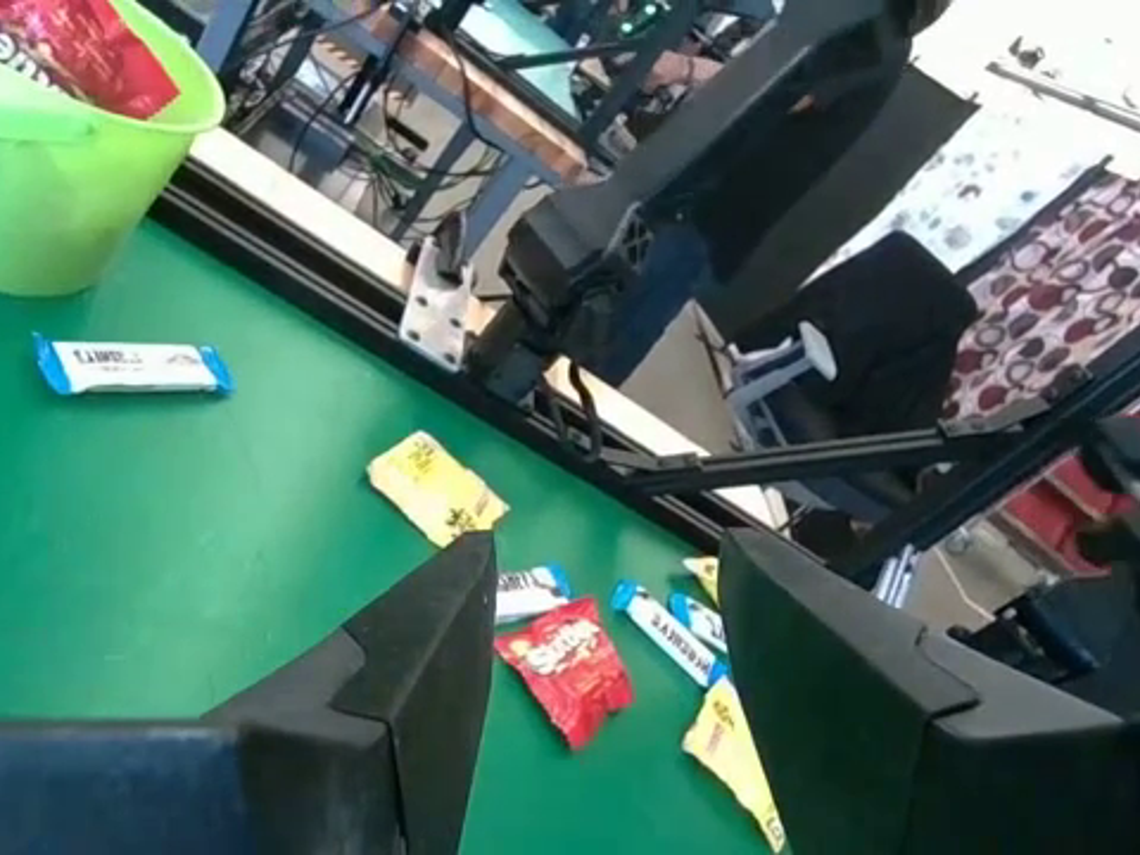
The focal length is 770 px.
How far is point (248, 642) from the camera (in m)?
0.322
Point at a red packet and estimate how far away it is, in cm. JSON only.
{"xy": [62, 39], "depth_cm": 34.2}
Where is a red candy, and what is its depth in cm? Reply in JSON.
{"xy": [559, 651], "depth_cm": 42.6}
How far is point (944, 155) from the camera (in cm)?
345.3
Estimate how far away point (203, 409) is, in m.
0.397
